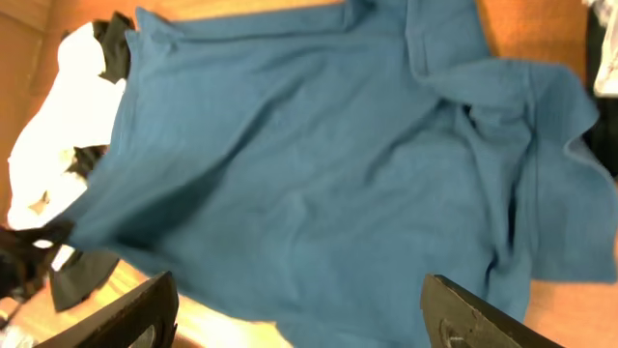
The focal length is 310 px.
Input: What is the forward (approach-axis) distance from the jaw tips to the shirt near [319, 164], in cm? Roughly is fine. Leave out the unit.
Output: 30
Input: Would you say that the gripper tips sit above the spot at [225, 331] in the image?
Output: yes
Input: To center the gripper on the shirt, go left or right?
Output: right
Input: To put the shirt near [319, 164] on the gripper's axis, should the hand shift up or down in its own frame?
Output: down
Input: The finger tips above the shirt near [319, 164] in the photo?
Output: no
